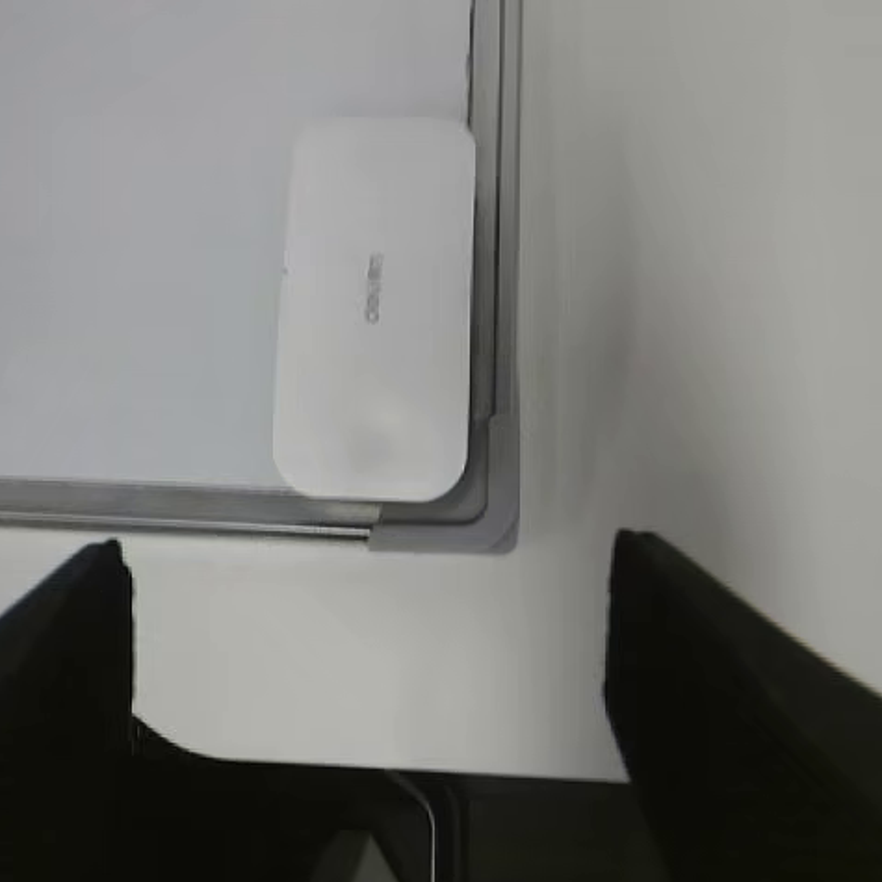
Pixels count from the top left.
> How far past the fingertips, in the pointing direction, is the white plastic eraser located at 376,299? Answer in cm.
~18.8 centimeters.
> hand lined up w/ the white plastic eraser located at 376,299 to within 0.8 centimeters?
No.
